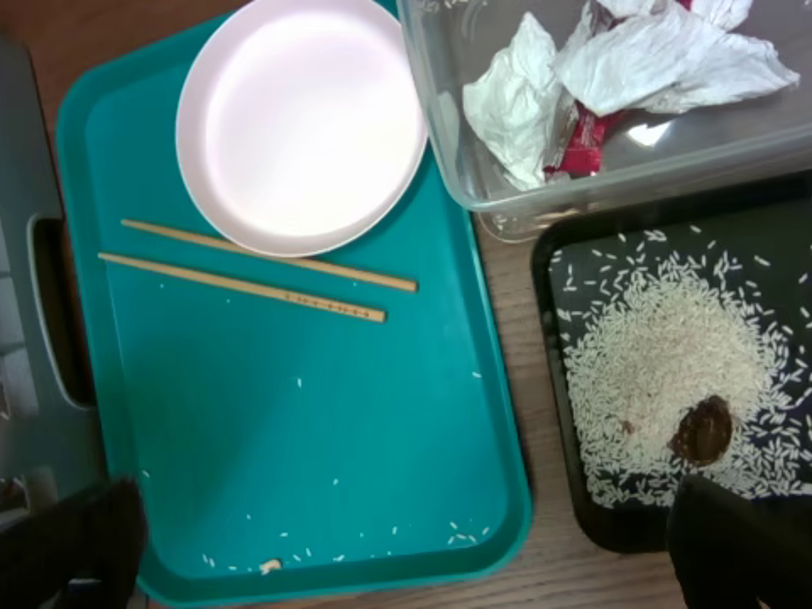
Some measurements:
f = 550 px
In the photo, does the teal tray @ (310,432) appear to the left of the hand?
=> Yes.
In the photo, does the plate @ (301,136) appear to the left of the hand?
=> Yes.
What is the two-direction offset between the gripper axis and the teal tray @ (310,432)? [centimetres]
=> 6.8 centimetres to the left, then 17.2 centimetres down.
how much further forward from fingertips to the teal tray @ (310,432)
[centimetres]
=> ~24.0 centimetres.
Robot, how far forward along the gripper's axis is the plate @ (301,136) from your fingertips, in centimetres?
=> ~33.3 centimetres.
